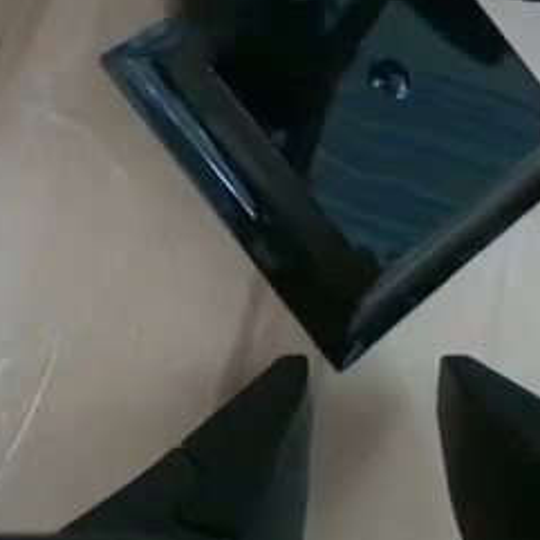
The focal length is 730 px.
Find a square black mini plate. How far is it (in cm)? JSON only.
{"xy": [359, 122], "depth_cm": 11.6}
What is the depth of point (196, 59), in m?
0.112
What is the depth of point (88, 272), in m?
0.107
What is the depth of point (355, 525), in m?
0.111
